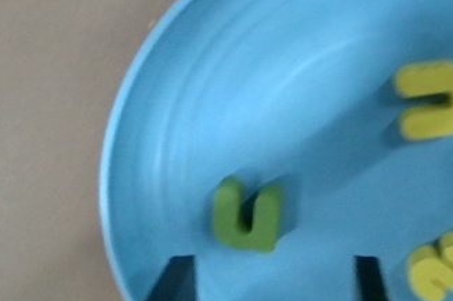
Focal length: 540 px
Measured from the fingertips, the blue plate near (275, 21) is 8.1 centimeters away.
